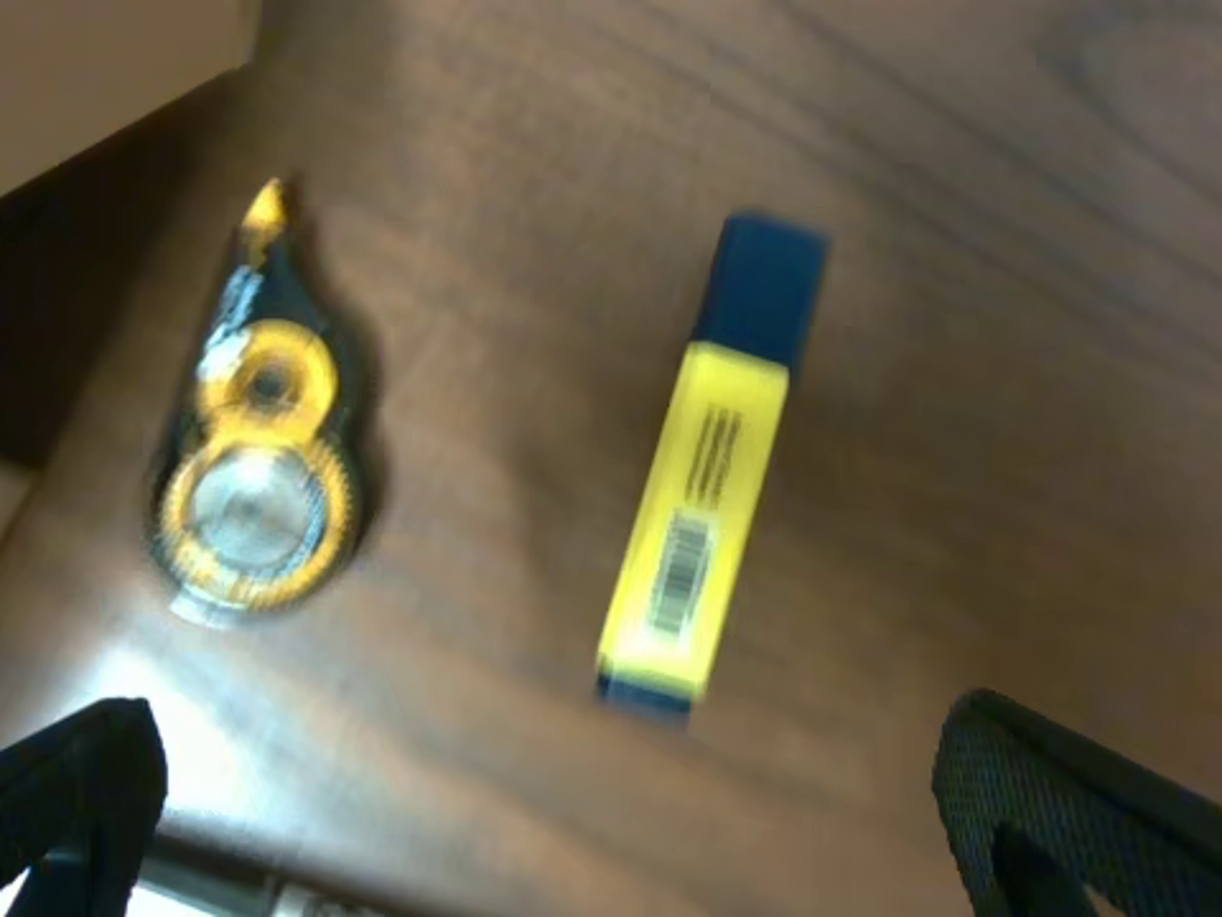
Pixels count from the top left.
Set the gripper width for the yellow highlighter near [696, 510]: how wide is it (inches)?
1.0
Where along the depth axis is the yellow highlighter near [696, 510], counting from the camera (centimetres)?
18.8
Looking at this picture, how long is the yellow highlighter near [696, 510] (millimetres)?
117
